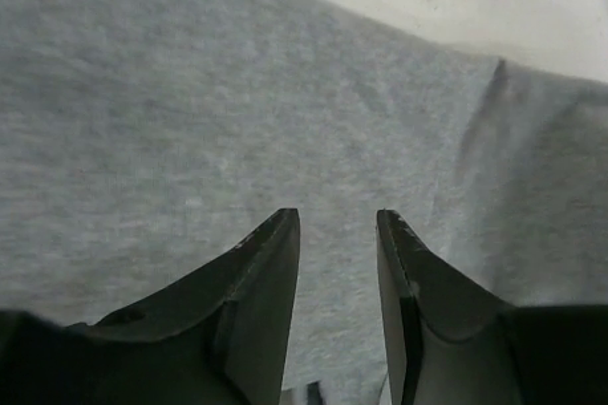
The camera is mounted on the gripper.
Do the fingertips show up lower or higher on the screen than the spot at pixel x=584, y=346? Higher.
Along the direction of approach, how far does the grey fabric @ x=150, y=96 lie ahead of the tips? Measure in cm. 5.5 cm.
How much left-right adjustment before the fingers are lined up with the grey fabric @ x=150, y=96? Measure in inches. Left: 2.7 in.
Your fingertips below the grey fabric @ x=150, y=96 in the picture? Yes.
